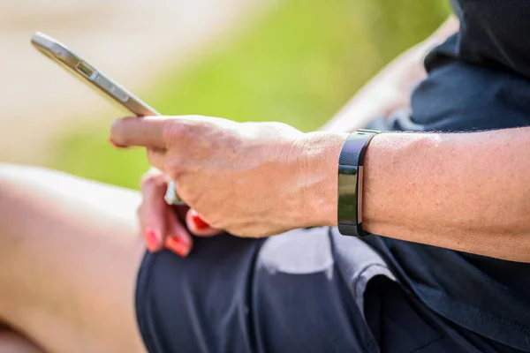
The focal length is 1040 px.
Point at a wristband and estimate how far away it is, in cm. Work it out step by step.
Location: (352, 183)
Edges: (347, 235), (358, 130)
Span in pixels = sqrt((358 - 347)**2 + (235 - 130)**2) = 106 px
Physical span ~ 6.2 cm
Depth = focal length * physical span / span in pixels = 1040 * 6.2 / 106 = 60.8 cm
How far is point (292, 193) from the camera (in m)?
0.644
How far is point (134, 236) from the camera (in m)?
0.744
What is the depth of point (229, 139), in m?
0.664
